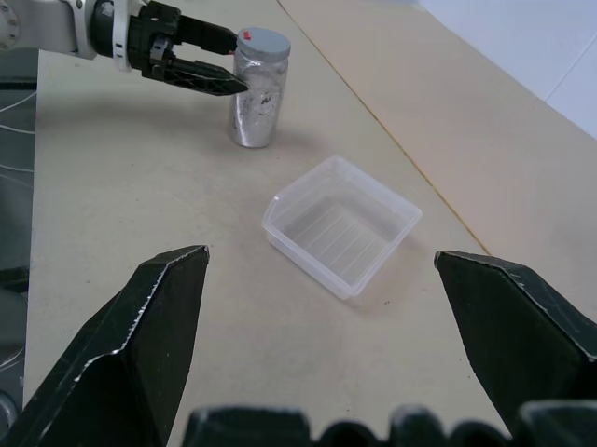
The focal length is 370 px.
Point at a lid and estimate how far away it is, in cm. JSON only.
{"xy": [262, 44], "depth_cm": 32.9}
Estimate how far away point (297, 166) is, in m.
0.40
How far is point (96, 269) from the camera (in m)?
0.27
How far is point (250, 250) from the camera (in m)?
0.31
